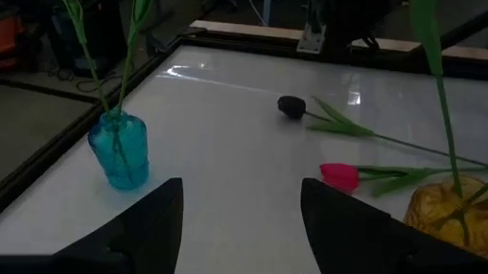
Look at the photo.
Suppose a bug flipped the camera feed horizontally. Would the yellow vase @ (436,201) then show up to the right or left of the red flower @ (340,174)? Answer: left
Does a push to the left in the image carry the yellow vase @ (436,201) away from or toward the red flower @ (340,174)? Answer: toward
